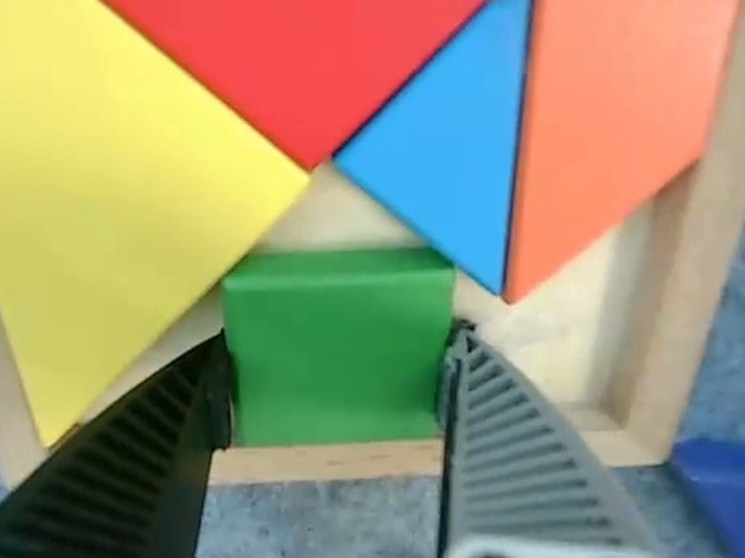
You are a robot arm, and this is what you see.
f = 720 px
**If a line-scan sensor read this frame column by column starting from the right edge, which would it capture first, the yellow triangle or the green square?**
the green square

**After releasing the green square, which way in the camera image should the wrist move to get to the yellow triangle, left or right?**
left

